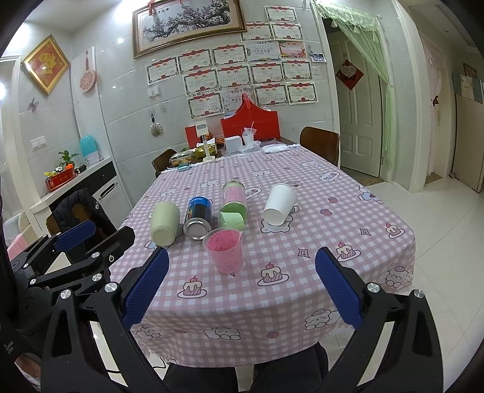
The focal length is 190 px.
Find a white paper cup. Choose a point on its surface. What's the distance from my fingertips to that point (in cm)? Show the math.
Where the fingertips would meet: pixel (243, 248), depth ~ 12.9 cm
White paper cup: pixel (283, 197), depth ~ 42.4 cm
Ahead = object depth - fingertip depth = 42.4 - 12.9 = 29.5 cm
Right of the fingertips ~ 9.5 cm
Down from the fingertips ~ -3.5 cm
Total distance = sqrt(ahead**2 + right**2 + down**2) = sqrt(29.5**2 + 9.5**2 + (-3.5)**2) = 31.2 cm
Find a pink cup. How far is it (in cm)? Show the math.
Pixel: (222, 243)
Opposite edges: (221, 227), (224, 274)
Size in pixels = sqrt((224 - 221)**2 + (274 - 227)**2) = 47 px
Physical size ~ 8.5 cm
Depth = focal length * physical size / size in pixels = 190 * 8.5 / 47 = 34.4 cm
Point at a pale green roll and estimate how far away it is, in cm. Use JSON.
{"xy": [165, 217], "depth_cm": 41.6}
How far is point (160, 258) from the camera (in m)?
0.10
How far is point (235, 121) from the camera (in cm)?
124.9
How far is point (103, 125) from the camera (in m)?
1.26
